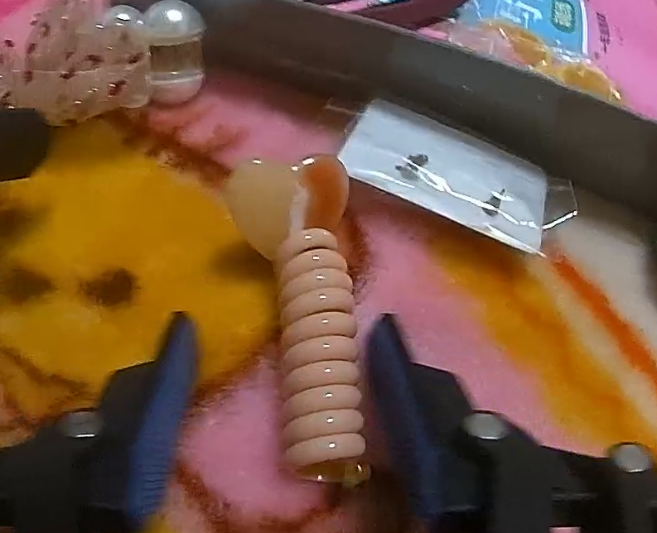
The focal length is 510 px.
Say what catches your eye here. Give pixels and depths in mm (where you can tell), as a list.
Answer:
- peach spiral hair tie (317, 346)
- box (454, 81): 145 mm

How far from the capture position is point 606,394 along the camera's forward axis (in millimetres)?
122

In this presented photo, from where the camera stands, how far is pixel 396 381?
0.101 m

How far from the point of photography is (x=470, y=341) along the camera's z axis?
12.7 cm

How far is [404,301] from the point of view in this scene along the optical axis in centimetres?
13.1

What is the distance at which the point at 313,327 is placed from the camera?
109 mm

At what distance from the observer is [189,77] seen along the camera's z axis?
16.1 centimetres

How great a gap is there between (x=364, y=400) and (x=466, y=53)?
0.100 meters

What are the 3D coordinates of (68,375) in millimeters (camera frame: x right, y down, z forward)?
(-64, 29, 114)

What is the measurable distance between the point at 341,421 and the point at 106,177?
0.343 ft

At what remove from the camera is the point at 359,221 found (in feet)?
0.471

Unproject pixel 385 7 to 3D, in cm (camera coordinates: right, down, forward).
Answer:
(2.5, -10.2, 18.4)

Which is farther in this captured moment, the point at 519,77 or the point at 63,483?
the point at 519,77

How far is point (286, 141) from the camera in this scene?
6.36 inches

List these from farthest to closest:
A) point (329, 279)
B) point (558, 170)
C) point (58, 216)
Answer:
point (558, 170) → point (58, 216) → point (329, 279)

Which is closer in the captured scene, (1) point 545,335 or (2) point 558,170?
(1) point 545,335

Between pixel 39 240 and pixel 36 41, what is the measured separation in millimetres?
77

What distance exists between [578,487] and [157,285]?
0.361 ft
